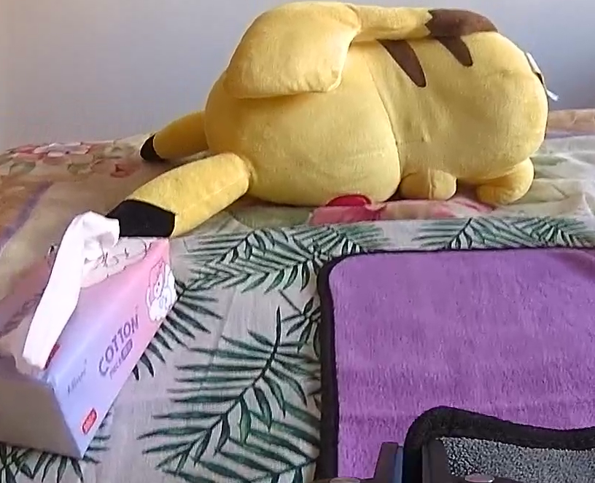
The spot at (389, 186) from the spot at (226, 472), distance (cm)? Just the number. 38.6
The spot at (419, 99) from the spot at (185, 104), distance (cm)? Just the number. 113.5
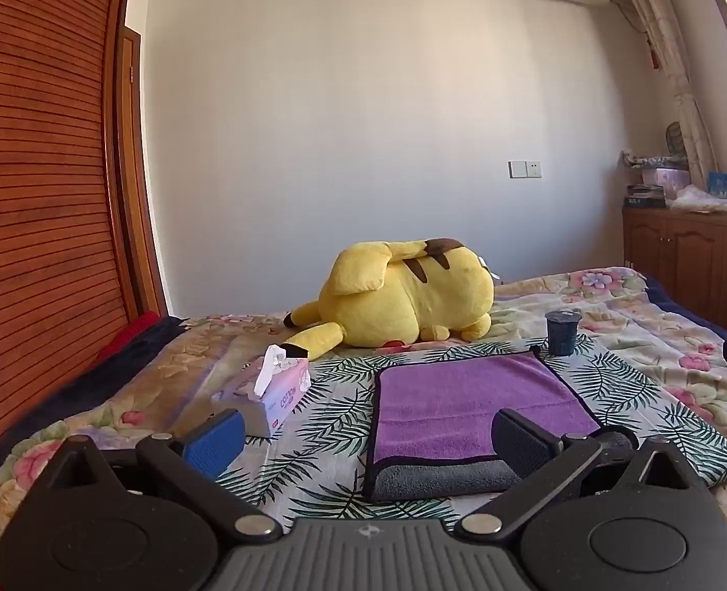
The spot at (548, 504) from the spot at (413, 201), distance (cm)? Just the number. 173.8
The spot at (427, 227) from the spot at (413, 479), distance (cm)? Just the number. 152.3
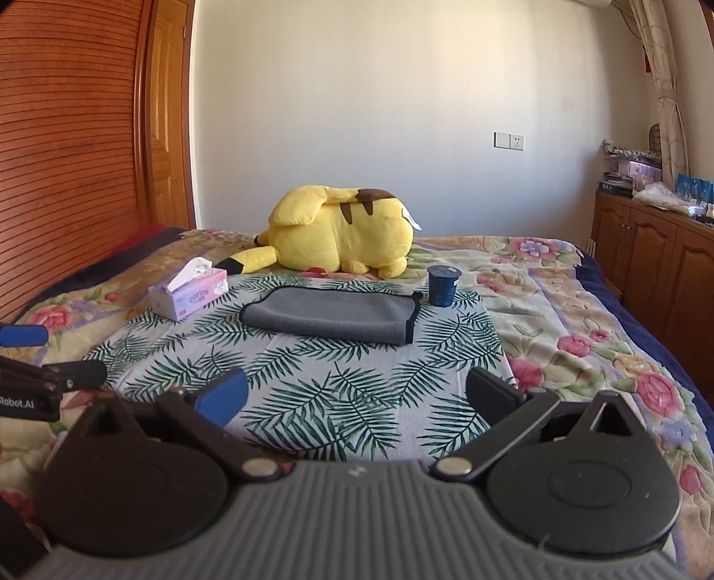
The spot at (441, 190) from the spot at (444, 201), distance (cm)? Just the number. 6.6
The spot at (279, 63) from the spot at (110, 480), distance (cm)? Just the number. 201.9
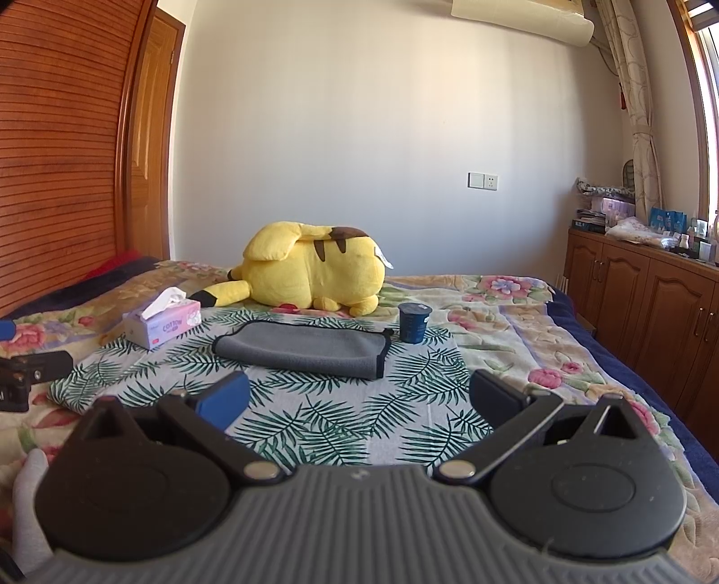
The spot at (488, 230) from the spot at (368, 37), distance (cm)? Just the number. 129.7
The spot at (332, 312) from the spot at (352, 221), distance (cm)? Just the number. 105.7
